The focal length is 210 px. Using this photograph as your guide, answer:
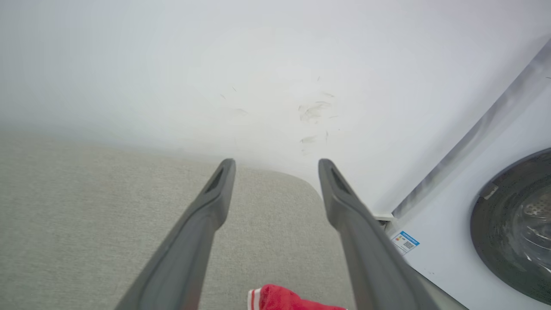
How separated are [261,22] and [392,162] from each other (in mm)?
590

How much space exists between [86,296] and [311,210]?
0.354 meters

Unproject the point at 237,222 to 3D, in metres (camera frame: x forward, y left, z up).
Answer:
(0.345, 0.060, -0.113)

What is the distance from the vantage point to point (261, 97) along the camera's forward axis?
0.528 meters

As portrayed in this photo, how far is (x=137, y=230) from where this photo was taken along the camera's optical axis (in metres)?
0.286

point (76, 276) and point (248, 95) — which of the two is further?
point (248, 95)

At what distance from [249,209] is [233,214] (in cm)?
3.1

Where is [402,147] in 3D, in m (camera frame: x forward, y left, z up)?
(0.672, -0.408, 0.020)

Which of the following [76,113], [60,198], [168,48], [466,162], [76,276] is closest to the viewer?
[76,276]

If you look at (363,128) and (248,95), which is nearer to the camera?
(248,95)

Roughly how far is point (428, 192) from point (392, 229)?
209 mm

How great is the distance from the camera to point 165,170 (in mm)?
395

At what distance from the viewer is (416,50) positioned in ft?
1.628

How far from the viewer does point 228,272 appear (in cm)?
28.1

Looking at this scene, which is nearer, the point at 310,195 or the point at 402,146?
the point at 310,195

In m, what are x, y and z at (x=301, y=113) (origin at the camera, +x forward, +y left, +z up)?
(0.568, -0.073, 0.106)

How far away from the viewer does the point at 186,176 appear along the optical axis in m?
0.396

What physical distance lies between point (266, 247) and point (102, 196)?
25.9cm

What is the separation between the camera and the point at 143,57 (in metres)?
0.447

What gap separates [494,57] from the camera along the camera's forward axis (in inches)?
20.43

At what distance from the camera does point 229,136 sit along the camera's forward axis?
585 mm

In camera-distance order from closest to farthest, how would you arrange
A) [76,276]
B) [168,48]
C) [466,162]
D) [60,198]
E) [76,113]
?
[76,276] → [60,198] → [168,48] → [76,113] → [466,162]

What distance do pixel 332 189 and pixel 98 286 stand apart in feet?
0.956
